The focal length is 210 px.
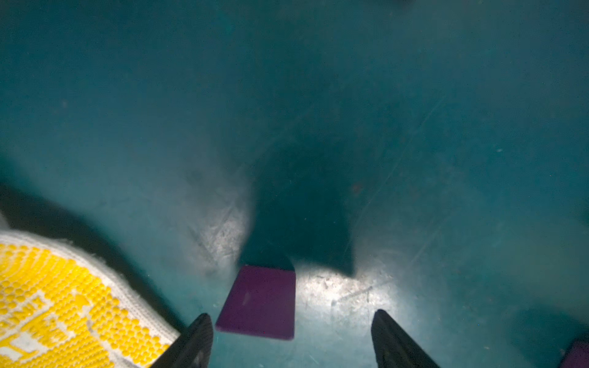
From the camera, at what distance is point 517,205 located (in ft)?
0.320

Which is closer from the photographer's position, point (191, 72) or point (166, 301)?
point (191, 72)

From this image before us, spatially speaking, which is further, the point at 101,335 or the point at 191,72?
the point at 101,335

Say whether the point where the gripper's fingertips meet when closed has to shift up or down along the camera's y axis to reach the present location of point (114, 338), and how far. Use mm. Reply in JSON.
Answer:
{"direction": "down", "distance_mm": 21}

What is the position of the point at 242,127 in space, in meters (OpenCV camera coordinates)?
(-0.022, -0.031, 0.095)

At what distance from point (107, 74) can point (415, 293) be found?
0.592 ft

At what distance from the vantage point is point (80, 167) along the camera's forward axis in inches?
4.07

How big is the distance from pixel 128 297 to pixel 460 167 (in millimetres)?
178

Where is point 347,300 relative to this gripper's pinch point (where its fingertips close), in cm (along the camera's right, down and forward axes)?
(3.1, 0.2, 1.9)

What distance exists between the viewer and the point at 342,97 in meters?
0.090

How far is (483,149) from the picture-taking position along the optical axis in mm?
93

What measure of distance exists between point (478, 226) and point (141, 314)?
0.180 metres

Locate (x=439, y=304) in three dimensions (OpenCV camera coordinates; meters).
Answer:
(0.081, 0.053, 0.112)

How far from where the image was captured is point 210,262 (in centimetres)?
11.2

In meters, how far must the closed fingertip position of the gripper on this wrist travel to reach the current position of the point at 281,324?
0.012

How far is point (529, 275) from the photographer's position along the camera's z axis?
105 mm

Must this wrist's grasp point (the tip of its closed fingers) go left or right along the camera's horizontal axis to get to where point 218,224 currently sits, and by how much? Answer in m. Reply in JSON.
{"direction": "left", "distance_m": 0.038}

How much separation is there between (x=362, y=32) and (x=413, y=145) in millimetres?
50

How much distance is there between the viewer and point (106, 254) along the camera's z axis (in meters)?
0.115

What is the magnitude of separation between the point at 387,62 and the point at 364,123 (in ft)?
0.079

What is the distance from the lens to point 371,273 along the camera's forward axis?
0.359ft

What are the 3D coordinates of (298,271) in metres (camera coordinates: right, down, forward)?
(0.004, 0.037, 0.111)

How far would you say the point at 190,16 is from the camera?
86 mm

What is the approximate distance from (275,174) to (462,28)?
0.094 meters
